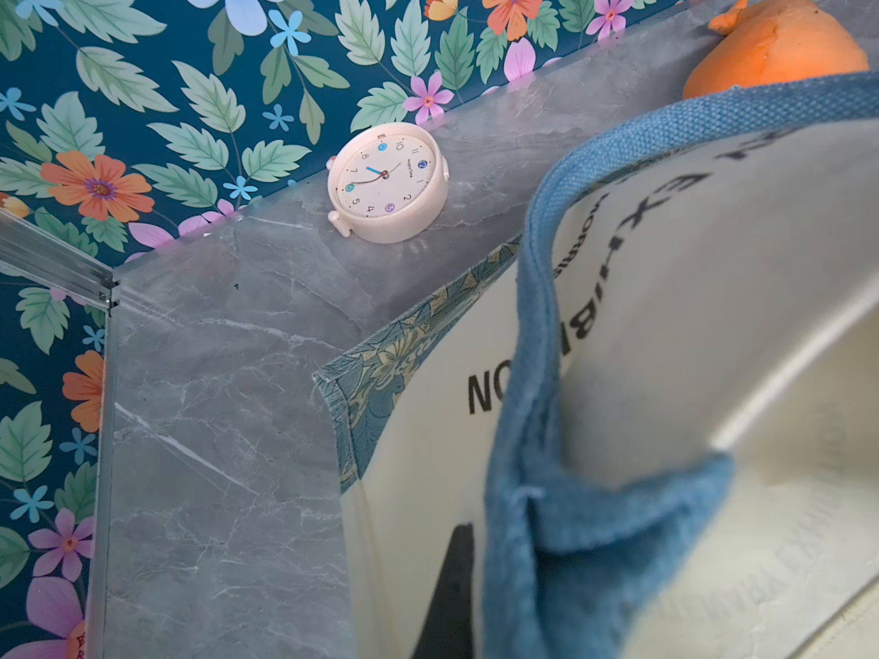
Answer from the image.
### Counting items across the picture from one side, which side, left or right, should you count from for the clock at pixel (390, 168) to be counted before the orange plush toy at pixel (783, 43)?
left

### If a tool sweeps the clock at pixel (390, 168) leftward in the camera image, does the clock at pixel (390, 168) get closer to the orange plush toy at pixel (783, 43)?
no

